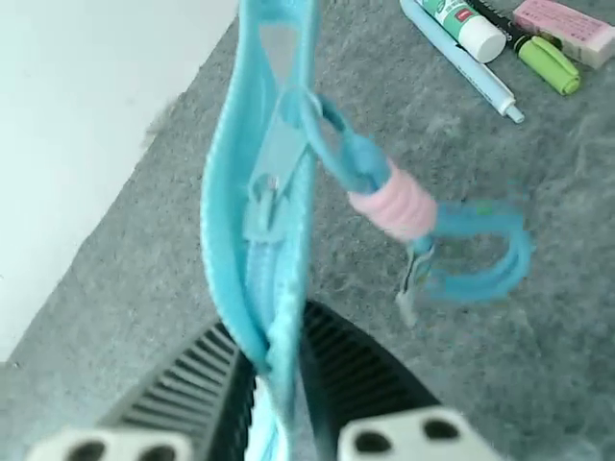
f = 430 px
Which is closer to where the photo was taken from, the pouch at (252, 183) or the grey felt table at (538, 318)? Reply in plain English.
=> Weighing the pouch at (252, 183) against the grey felt table at (538, 318) for camera distance, the nearer is the pouch.
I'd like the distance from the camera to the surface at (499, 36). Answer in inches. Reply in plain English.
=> The distance between the lens and the surface at (499, 36) is 10 inches.
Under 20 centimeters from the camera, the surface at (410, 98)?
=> No.
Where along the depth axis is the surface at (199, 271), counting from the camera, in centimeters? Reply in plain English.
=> The depth of the surface at (199, 271) is 35 centimeters.
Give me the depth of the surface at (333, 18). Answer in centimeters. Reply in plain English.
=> The surface at (333, 18) sits 35 centimeters from the camera.
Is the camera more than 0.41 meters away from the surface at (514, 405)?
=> No.
